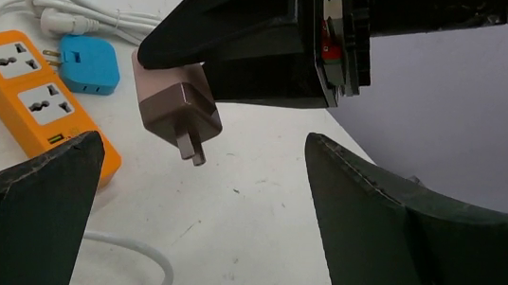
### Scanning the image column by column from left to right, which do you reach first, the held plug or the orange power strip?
The orange power strip.

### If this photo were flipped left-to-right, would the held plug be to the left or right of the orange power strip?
Left.

